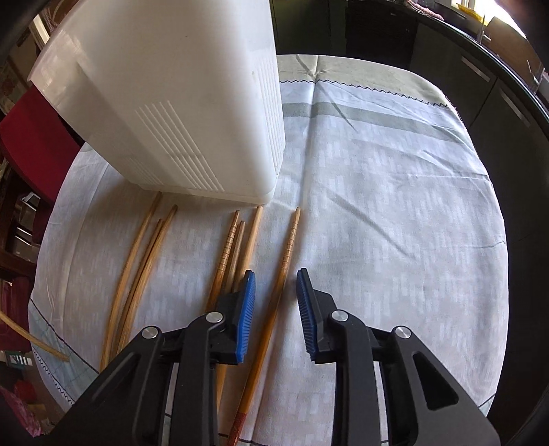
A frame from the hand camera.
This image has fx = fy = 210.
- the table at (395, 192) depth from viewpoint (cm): 14
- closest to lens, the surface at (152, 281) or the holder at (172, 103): holder at (172, 103)
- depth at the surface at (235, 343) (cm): 7
